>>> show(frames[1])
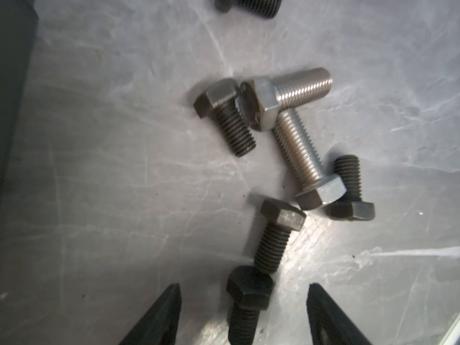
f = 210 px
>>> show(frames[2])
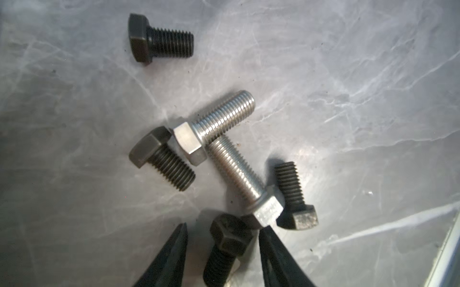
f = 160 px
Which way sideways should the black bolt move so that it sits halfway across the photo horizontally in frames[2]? Right.
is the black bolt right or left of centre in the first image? Right.
